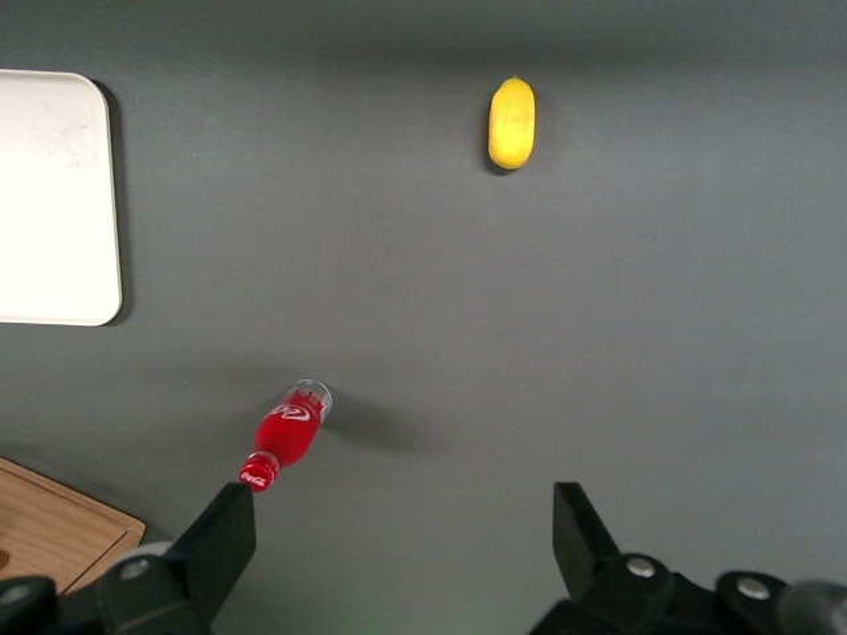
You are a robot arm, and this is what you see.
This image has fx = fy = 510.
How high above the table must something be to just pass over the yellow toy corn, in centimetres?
It reaches 5.0 cm.
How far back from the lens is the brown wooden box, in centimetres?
56.1 cm.
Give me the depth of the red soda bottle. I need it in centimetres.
47.1 cm.
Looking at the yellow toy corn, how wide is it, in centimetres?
Something like 4.3 cm.
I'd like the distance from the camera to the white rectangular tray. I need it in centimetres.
About 56.9 cm.
